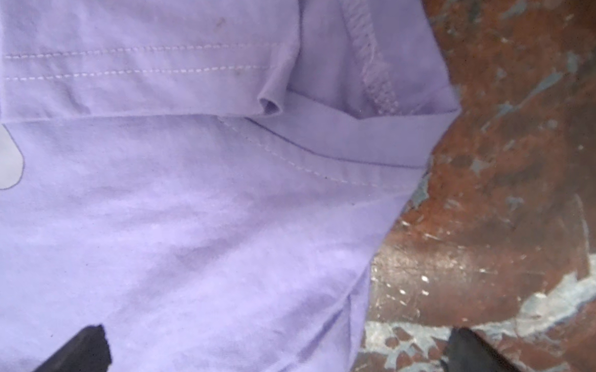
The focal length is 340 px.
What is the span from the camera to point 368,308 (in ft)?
0.460

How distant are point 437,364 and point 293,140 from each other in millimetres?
98

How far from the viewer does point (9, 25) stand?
0.112m

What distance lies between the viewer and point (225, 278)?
14.1 cm

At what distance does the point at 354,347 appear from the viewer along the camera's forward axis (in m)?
0.144

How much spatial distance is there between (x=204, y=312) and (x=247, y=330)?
1.9 centimetres

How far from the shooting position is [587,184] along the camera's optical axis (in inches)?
4.56

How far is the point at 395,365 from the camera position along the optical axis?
0.147m

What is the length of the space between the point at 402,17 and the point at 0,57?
0.457 feet

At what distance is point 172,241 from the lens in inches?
5.45

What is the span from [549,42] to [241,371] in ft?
0.517

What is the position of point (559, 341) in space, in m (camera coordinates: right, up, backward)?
(0.091, -0.050, -0.135)

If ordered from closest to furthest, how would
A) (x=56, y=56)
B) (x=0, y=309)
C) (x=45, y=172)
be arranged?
1. (x=56, y=56)
2. (x=45, y=172)
3. (x=0, y=309)

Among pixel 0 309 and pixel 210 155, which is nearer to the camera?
pixel 210 155

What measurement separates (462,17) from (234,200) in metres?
0.094

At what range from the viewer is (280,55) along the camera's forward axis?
0.108m

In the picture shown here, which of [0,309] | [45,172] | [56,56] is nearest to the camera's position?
[56,56]

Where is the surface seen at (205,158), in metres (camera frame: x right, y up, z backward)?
(-0.035, 0.010, -0.125)

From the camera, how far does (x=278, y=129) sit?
4.61 inches

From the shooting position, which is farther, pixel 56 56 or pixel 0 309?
pixel 0 309

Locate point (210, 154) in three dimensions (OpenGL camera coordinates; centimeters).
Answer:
(-3.3, 1.1, -12.5)

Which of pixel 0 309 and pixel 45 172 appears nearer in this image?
pixel 45 172

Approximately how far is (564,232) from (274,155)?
9.8 centimetres
